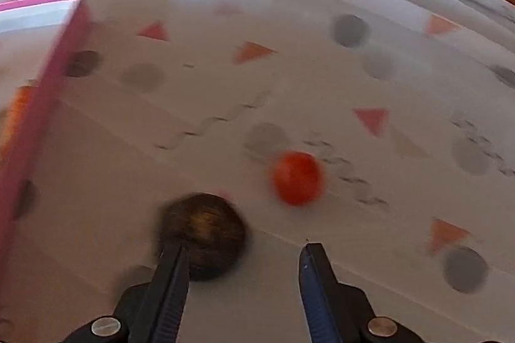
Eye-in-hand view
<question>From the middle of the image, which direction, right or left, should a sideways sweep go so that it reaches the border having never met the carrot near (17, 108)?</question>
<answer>right</answer>
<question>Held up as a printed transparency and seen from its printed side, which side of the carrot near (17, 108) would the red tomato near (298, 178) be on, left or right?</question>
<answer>right</answer>
